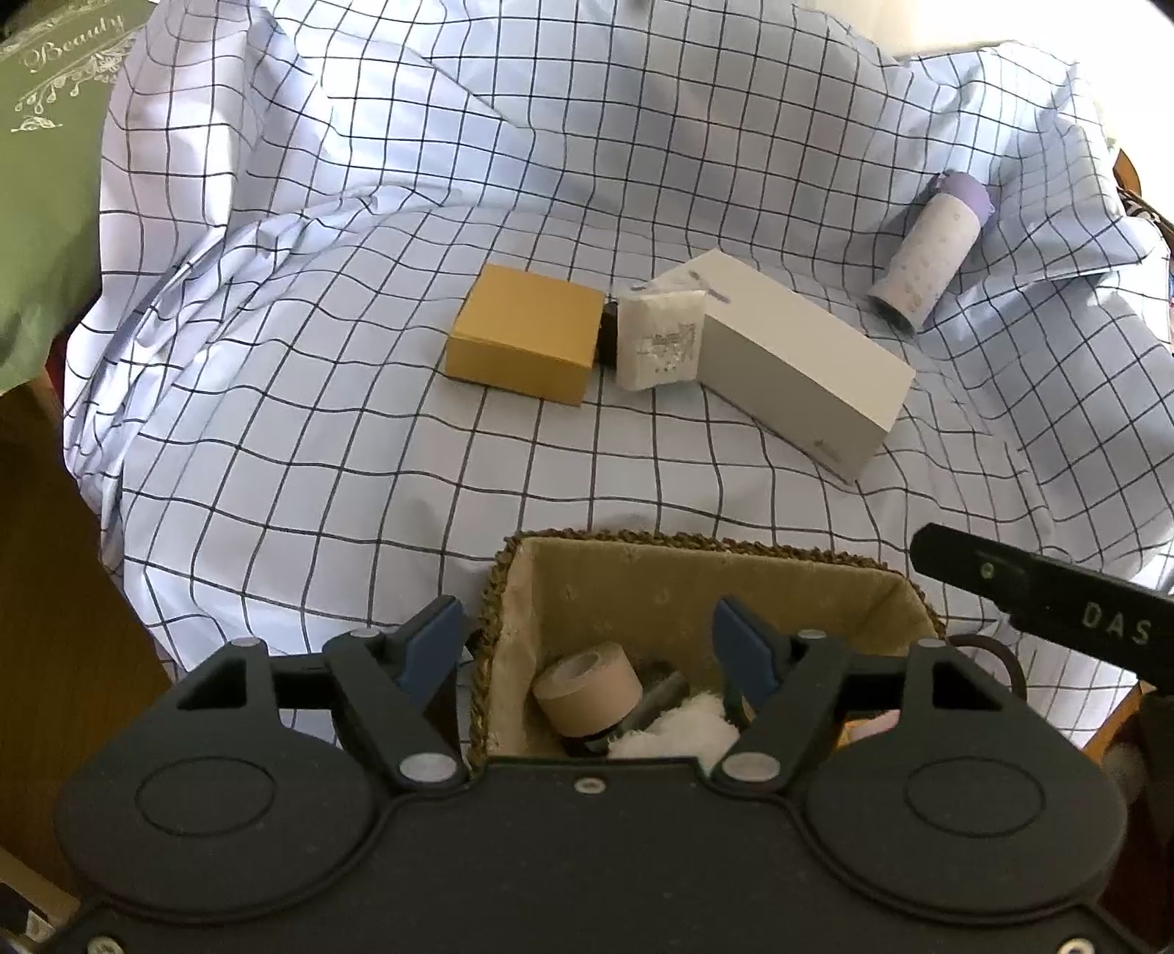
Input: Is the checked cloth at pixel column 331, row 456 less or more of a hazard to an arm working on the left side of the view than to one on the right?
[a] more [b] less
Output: [a]
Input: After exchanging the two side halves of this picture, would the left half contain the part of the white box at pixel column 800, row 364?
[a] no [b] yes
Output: [b]
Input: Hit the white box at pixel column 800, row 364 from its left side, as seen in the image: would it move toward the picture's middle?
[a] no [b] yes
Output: [a]
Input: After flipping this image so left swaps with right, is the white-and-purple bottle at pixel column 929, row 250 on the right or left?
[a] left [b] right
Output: [a]
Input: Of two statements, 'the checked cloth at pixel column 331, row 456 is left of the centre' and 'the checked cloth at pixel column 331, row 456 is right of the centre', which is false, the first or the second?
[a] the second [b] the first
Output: [a]
